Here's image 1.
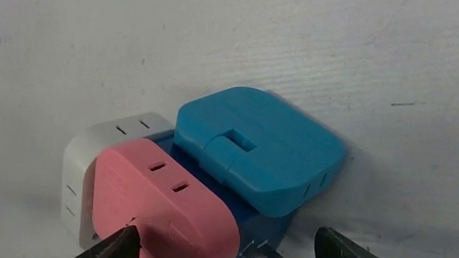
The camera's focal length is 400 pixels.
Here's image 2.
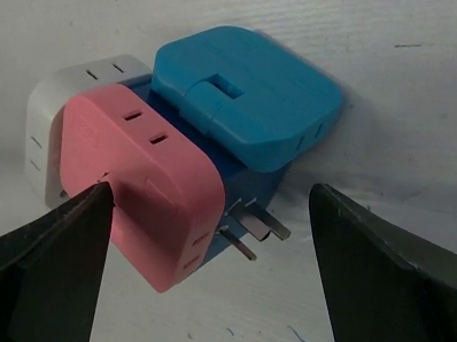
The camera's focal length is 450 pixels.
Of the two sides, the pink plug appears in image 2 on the left.
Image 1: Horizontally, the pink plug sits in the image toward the left.
